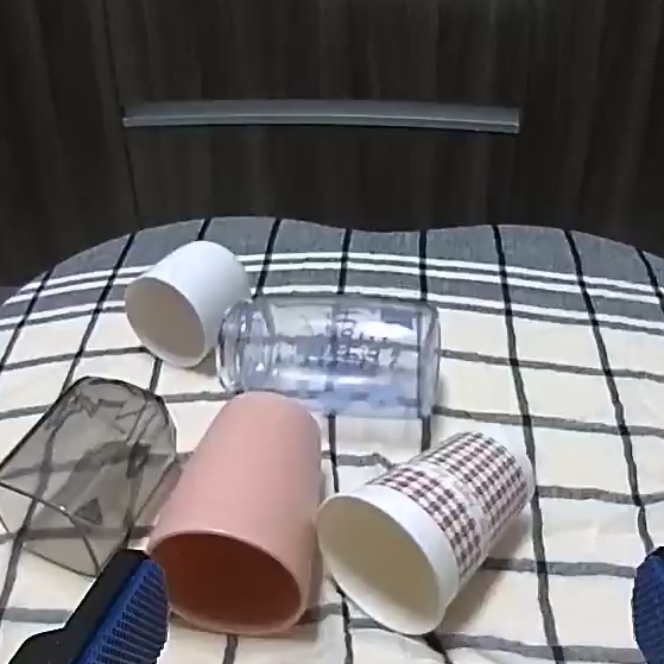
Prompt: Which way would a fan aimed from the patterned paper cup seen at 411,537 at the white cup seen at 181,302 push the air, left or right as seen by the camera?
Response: left

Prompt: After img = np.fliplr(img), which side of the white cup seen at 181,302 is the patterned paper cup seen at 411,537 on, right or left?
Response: left

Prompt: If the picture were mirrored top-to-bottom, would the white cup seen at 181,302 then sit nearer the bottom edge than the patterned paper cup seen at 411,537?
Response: yes

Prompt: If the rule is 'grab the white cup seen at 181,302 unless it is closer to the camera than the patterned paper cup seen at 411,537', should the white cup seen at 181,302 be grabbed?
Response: yes

